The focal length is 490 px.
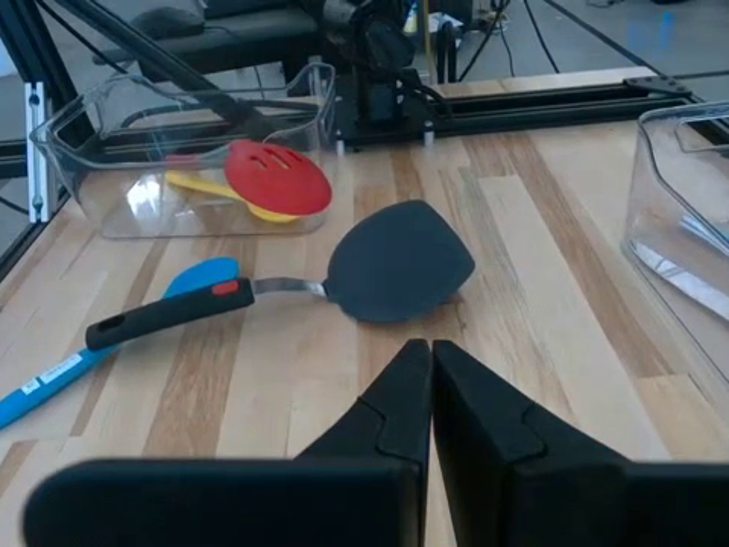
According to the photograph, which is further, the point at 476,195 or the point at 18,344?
the point at 476,195

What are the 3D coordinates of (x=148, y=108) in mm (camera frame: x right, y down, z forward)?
(-262, -200, 607)

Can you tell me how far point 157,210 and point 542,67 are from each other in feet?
10.219

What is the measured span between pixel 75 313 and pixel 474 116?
0.478 m

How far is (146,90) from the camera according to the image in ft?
1.977

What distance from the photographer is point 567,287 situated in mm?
379

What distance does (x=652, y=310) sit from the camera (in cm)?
35.2

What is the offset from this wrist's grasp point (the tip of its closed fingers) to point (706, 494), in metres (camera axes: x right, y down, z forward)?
(0.008, -0.003, -0.076)

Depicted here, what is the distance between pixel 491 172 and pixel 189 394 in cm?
37.0

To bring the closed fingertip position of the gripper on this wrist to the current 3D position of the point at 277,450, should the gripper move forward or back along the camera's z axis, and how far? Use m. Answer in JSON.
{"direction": "forward", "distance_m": 0.189}

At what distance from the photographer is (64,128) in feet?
1.798

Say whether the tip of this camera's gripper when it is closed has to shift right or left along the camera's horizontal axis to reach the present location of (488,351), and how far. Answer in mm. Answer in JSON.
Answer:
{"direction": "right", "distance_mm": 71}

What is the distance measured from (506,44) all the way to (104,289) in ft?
11.742

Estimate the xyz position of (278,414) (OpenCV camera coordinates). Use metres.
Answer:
(-0.054, 0.090, 0.317)

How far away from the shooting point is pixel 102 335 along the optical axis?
349mm

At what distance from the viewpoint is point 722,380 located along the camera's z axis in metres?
0.300

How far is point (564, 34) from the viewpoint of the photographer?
11.404ft

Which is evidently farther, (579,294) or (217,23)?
(217,23)

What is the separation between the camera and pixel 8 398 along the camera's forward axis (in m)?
0.333

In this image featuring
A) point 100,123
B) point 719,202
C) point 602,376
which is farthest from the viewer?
point 100,123

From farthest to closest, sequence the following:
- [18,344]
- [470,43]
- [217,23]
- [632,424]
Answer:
[470,43], [217,23], [18,344], [632,424]

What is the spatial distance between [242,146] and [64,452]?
233 millimetres

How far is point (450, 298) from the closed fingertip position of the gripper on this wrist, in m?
0.279

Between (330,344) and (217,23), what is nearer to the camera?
(330,344)

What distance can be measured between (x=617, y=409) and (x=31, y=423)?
1.234 feet

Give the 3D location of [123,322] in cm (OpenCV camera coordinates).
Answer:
(-16.9, 3.5, 35.2)

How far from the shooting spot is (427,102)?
0.590m
